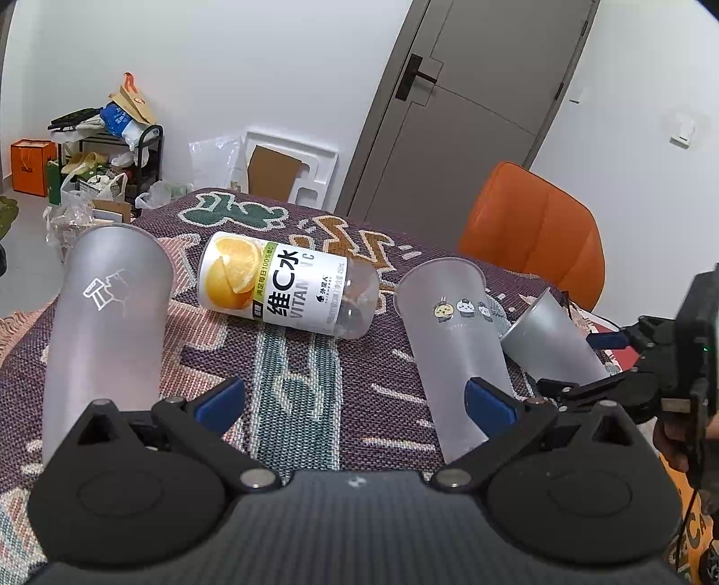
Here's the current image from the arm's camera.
how far is pixel <576, 92> from the white line logo at pixel <98, 293> in real life
No need to be exact.
186 centimeters

farther from camera: pixel <332, 97> or the white line logo at pixel <98, 293>?
Pixel <332, 97>

How far back from the lens is pixel <380, 358>? No need to be exact.
26 centimeters

how much farther is pixel <385, 192> compared to pixel <259, 407>
No need to be exact.
139 centimeters

what depth is pixel <504, 82> at
No need to be exact.
122 centimeters

Looking at this photo, what's the depth of pixel <576, 92>? No need to be exact.
112 centimeters

